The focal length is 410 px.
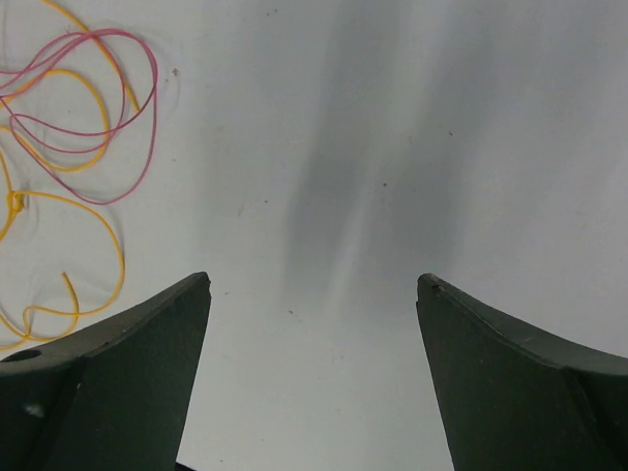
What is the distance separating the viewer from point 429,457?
22.7cm

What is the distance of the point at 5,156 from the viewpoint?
252mm

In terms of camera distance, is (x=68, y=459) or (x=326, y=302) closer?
(x=68, y=459)

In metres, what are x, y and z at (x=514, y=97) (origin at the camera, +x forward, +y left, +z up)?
(0.179, -0.090, 0.062)

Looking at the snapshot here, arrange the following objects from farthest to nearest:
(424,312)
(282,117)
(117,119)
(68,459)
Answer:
(117,119) → (282,117) → (424,312) → (68,459)

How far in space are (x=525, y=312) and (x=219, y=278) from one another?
0.163m

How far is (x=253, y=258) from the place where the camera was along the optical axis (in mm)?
226

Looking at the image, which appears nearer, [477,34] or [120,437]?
[120,437]

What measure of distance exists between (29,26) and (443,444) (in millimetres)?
333

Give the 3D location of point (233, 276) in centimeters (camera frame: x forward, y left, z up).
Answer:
(23.2, 4.6, -2.3)

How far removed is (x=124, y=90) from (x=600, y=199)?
24.4 centimetres

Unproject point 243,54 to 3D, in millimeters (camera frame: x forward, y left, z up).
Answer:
(203, 36, 92)

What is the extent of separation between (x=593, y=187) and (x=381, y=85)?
10.7 cm

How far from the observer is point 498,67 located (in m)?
0.178

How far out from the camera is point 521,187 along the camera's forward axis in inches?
7.34

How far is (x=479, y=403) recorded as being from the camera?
9.2cm

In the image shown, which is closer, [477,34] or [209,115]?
[477,34]

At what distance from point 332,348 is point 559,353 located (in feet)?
0.529

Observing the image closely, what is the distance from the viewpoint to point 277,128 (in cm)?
20.7

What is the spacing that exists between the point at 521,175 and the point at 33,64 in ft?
0.895

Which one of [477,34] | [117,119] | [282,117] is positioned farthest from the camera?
[117,119]

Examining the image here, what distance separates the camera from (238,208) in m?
0.222

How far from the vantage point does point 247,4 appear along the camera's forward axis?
19.8 centimetres
